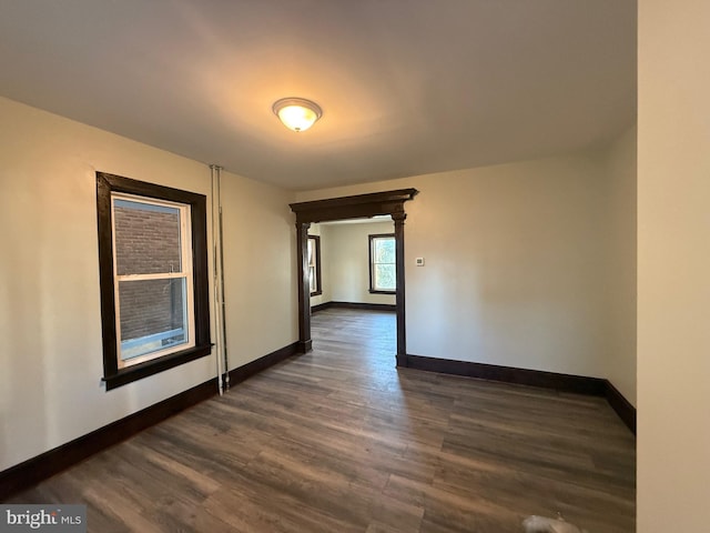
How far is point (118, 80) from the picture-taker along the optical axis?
1.57 m

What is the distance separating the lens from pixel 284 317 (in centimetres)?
410

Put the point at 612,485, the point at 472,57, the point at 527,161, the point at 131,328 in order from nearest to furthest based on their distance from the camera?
the point at 472,57 → the point at 612,485 → the point at 131,328 → the point at 527,161

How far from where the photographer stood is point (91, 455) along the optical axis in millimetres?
2088

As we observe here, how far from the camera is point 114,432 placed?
2.23 meters

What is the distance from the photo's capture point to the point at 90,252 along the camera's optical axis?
2.12 meters

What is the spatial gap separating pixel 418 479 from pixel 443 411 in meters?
0.90

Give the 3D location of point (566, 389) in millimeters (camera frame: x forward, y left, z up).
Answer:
(2959, -2243, -1301)

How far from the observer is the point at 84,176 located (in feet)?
6.88

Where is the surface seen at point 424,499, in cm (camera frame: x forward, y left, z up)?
(167, -42, -140)

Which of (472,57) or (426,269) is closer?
(472,57)

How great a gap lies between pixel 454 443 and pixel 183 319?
110 inches

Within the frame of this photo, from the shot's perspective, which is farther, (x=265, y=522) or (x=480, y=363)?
(x=480, y=363)

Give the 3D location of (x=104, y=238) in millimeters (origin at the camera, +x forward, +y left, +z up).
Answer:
(2191, 1966, 222)

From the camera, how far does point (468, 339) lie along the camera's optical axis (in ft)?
11.1

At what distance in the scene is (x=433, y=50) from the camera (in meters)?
1.37

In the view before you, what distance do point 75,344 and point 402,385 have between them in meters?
2.93

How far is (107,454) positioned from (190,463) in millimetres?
702

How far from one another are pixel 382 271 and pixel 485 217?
4.81m

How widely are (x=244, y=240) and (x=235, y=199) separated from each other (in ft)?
1.63

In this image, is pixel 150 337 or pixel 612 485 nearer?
pixel 612 485

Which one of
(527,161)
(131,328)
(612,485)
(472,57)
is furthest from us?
(527,161)

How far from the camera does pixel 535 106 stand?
191 centimetres
